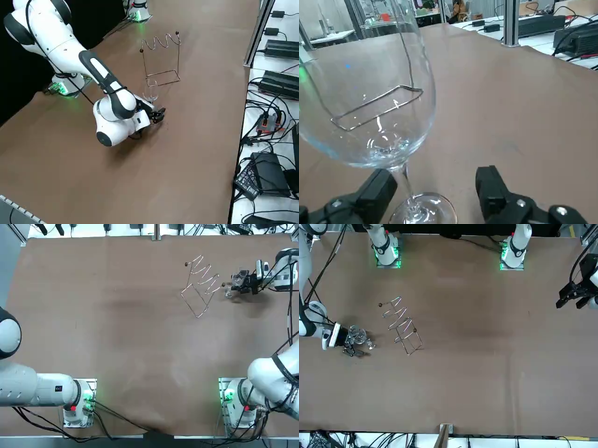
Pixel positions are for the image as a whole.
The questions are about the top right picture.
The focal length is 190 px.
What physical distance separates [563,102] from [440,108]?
22.6 cm

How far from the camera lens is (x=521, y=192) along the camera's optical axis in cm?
19.7

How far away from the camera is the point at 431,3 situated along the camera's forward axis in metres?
5.768

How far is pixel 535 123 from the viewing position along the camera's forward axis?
293mm

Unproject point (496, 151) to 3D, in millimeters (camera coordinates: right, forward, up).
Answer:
(66, 255, -53)

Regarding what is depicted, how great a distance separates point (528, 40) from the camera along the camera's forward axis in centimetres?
78.3

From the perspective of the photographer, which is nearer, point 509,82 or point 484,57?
point 509,82

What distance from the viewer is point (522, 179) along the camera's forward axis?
211 millimetres

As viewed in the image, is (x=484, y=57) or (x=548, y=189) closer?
(x=548, y=189)

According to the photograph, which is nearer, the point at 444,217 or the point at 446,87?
the point at 444,217

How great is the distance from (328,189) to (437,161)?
0.144 meters

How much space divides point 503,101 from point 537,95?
6.6cm

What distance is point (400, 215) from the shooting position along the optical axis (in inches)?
7.07

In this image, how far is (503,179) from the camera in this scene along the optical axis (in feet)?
0.708

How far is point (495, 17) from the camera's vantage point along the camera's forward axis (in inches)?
62.79

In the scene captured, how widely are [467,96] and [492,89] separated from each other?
5.9cm

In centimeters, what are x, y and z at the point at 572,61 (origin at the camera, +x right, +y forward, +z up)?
(33.6, 50.7, 13.6)
